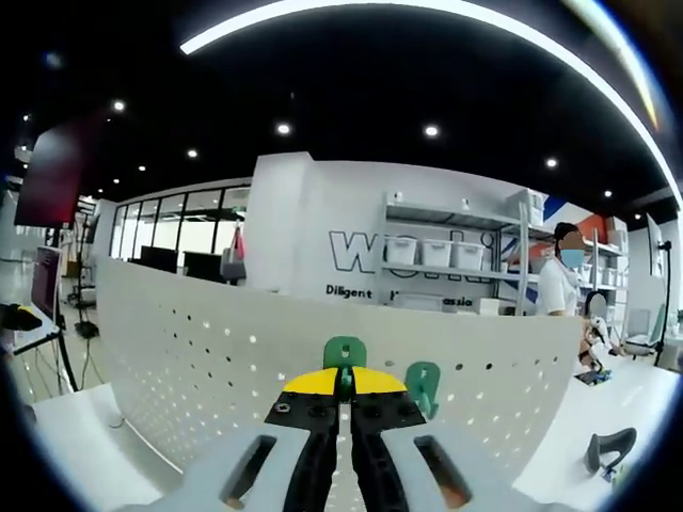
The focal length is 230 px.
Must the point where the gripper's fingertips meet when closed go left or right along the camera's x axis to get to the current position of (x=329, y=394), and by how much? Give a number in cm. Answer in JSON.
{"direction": "left", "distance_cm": 1.8}

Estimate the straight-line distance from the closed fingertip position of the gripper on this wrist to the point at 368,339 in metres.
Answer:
0.019

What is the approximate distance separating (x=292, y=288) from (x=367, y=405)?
8.263ft

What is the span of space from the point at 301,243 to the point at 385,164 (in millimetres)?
1458

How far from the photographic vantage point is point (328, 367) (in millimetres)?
120

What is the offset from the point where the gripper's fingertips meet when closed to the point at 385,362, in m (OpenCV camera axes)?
(0.017, 0.012, 0.015)

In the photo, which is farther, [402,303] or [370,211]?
[370,211]

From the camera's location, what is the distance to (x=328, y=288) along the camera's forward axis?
2.619 m

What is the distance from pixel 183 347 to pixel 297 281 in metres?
2.465

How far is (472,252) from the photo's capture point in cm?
184.4

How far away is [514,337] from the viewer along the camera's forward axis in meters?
0.127

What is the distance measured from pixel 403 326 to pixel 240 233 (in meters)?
2.682

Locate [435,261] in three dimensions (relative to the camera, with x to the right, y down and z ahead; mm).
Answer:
(829, -18, 1943)

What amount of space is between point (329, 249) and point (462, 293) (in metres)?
1.678

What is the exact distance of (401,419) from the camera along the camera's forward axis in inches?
2.45

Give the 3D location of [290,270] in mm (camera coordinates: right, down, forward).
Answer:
(-594, 72, 2439)

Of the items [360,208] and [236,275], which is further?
[360,208]

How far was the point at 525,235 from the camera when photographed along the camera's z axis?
1.719 m

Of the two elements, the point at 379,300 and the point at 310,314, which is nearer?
the point at 310,314

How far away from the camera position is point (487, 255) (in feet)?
7.852

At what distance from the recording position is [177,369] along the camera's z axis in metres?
0.174

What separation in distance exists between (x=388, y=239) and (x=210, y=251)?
9.976ft

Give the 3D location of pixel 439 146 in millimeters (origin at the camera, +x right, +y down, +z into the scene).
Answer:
(1217, -1516, 2452)

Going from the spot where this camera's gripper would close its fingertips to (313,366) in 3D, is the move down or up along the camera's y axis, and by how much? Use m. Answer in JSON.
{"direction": "down", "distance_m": 0.018}

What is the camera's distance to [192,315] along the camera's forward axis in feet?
0.560
